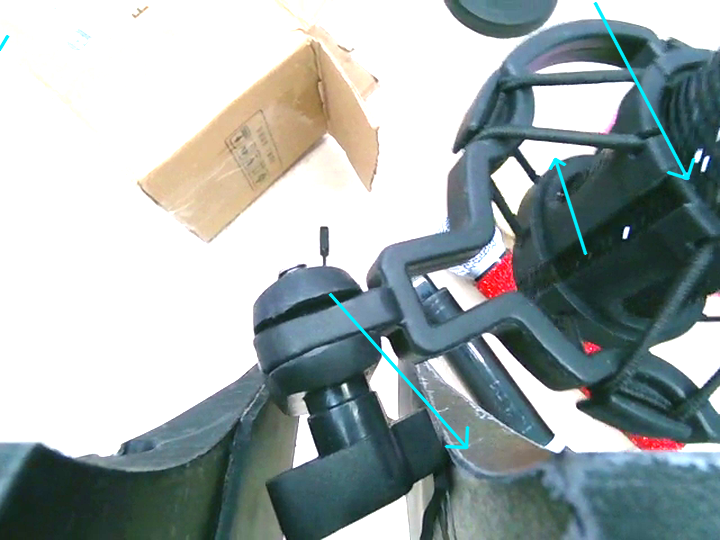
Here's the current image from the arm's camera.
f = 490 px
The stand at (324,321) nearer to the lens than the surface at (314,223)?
yes
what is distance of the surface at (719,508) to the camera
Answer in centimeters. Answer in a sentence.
In camera coordinates, the surface at (719,508) has a depth of 3.0 centimeters.
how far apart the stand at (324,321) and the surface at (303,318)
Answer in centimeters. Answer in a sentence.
The segment joining the stand at (324,321) and the surface at (303,318) has a length of 0.4 centimeters.
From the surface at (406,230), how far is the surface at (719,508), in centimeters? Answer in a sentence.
The estimated distance from the surface at (719,508) to the surface at (406,230) is 36.8 centimeters.
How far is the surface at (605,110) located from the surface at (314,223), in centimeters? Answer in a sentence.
The segment joining the surface at (605,110) and the surface at (314,223) has a length of 27.7 centimeters.
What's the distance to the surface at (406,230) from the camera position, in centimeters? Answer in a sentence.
The surface at (406,230) is at a depth of 39.4 centimeters.
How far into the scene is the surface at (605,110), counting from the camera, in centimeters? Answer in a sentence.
In camera coordinates, the surface at (605,110) has a depth of 42.2 centimeters.
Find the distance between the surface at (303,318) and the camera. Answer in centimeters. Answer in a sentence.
The surface at (303,318) is at a depth of 9.8 centimeters.
